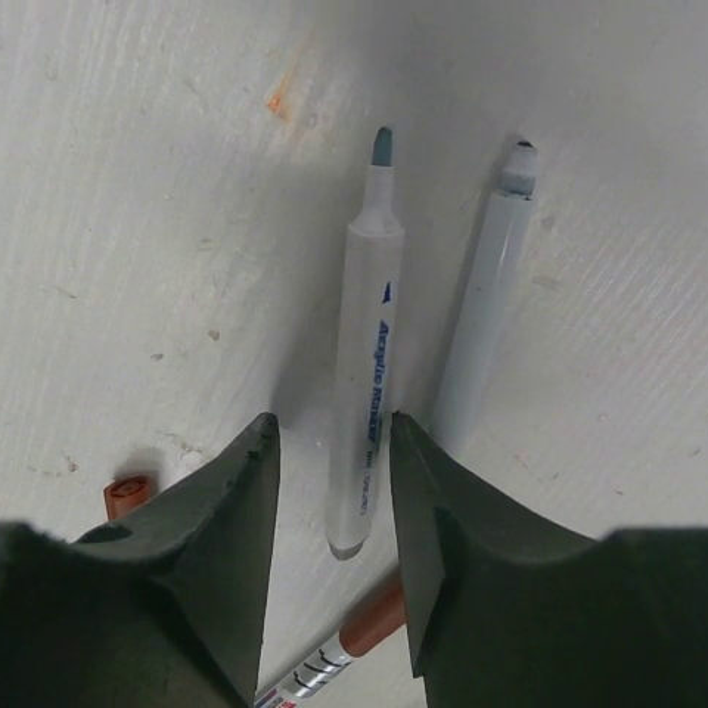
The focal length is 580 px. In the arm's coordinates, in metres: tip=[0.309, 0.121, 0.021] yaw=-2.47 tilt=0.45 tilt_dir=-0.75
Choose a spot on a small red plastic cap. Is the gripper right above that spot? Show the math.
Small red plastic cap: at (130, 493)
Going straight down, the gripper lands at: (336, 425)
Gap right in the image ≈ -0.058 m
Gap up in the image ≈ -0.023 m
Image right, in the arm's axes = (cos(yaw), sin(yaw)) = (cos(-2.47), sin(-2.47)) = (-0.783, -0.622)
Image up, in the arm's axes = (-sin(yaw), cos(yaw)) = (0.622, -0.783)
Move = gap right · image right + gap up · image up = -0.058 · (-0.783, -0.622) + (-0.023) · (0.622, -0.783) = (0.031, 0.054) m
Target = tip + move = (0.309, 0.121) + (0.031, 0.054) = (0.340, 0.175) m
Length of the move = √(0.031² + 0.054²) = 0.062 m
Lined up (within 0.02 m)? 0.062 ≥ 0.02, so no
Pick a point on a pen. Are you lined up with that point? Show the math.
Pen: at (376, 235)
Going straight down, the gripper lands at: (336, 425)
Gap right in the image ≈ 0.009 m
Gap up in the image ≈ 0.049 m
Image right, in the arm's axes = (cos(yaw), sin(yaw)) = (cos(-2.47), sin(-2.47)) = (-0.783, -0.622)
Image up, in the arm's axes = (-sin(yaw), cos(yaw)) = (0.622, -0.783)
Move = gap right · image right + gap up · image up = 0.009 · (-0.783, -0.622) + 0.049 · (0.622, -0.783) = (0.023, -0.044) m
Target = tip + move = (0.309, 0.121) + (0.023, -0.044) = (0.332, 0.077) m
Length of the move = √(0.023² + (-0.044)²) = 0.050 m
Lined up (within 0.02 m)? 0.050 ≥ 0.02, so no
